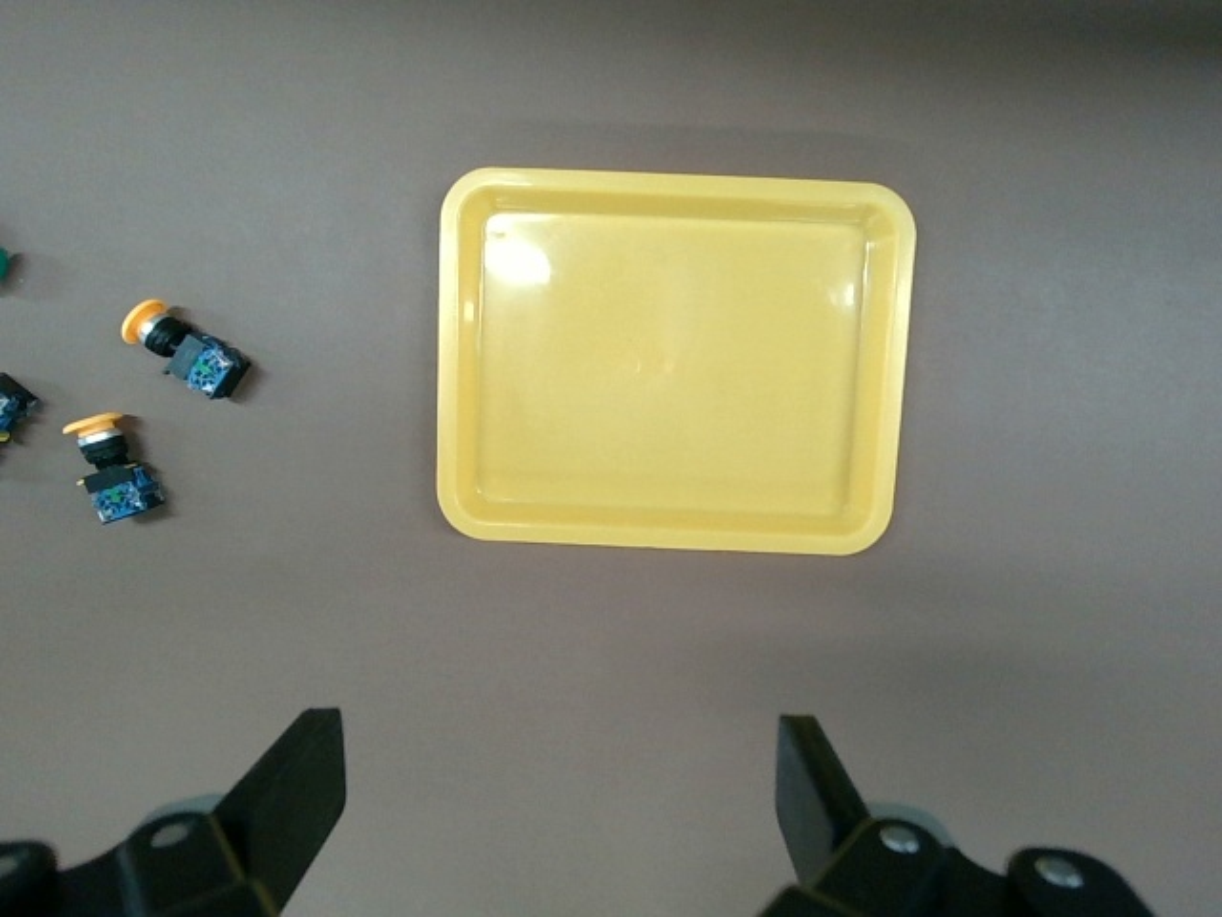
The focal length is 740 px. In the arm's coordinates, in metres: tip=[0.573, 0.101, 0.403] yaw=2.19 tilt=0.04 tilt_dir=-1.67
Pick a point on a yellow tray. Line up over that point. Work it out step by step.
Yellow tray: at (673, 362)
Going straight down, the gripper lands at: (612, 490)
Offset right in the image ≈ 0.047 m
Offset up in the image ≈ 0.098 m
Image right, in the arm's axes = (cos(yaw), sin(yaw)) = (cos(2.19), sin(2.19)) = (-0.580, 0.814)
Image up, in the arm's axes = (-sin(yaw), cos(yaw)) = (-0.814, -0.580)
Move = offset right × image right + offset up × image up = 0.047 × (-0.580, 0.814) + 0.098 × (-0.814, -0.580) = (-0.107, -0.019) m
Target = tip + move = (0.573, 0.101) + (-0.107, -0.019) = (0.466, 0.082) m
Length of the move = √((-0.107)² + (-0.019)²) = 0.109 m
Lined up before the move (within 0.02 m)? 0.109 ≥ 0.02, so no
